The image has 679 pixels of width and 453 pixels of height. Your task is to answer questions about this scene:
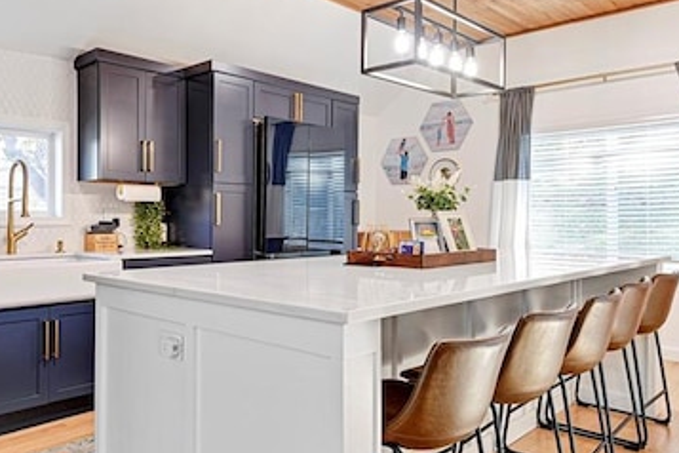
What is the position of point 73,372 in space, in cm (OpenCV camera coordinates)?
(-161, 88, 341)

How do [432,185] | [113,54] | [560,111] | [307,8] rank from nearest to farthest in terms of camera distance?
1. [432,185]
2. [113,54]
3. [307,8]
4. [560,111]

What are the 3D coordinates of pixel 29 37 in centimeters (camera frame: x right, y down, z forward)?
(-207, -127, 372)

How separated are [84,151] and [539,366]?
131 inches

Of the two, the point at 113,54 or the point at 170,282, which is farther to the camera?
the point at 113,54

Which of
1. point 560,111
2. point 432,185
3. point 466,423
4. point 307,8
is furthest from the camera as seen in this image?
point 560,111

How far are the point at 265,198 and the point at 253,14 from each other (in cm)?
146

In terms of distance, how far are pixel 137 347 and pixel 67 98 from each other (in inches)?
111

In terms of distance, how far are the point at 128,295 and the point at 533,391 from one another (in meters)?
1.44

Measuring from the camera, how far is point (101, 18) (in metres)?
3.88

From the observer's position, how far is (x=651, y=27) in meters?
5.36

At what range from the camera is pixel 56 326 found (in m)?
3.31

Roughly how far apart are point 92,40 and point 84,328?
79.8 inches

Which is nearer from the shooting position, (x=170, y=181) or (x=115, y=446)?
(x=115, y=446)

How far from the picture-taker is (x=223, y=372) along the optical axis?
68.3 inches

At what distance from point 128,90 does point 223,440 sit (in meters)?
3.17

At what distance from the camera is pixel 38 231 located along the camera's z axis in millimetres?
3919

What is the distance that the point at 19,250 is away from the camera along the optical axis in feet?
12.4

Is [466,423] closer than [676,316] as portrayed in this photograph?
Yes

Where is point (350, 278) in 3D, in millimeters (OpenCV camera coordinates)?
(29, 192, 2219)

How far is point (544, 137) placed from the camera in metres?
5.91

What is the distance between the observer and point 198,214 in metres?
4.53

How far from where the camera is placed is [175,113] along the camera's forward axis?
4.55 m
